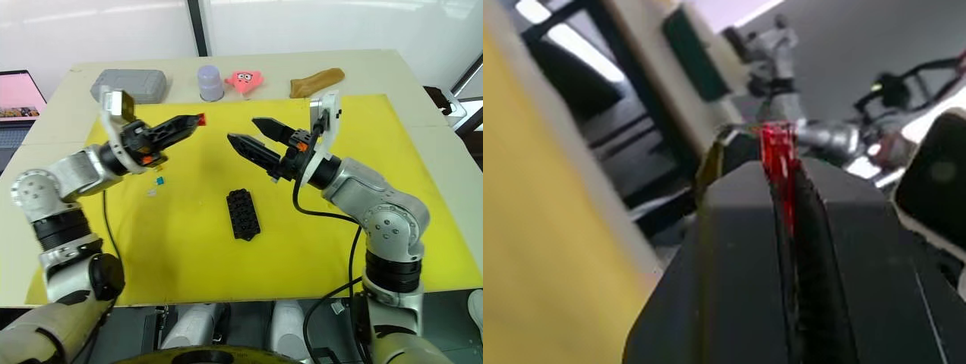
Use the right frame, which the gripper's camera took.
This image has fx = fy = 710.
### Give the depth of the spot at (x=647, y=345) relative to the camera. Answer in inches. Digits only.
2.6

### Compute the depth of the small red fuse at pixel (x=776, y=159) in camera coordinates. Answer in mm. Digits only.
96

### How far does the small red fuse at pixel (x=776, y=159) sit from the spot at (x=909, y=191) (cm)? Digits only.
17.3

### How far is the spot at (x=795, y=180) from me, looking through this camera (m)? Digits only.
0.093

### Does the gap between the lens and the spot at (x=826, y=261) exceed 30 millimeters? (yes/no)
Yes

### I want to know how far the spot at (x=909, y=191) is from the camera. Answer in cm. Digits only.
25.8

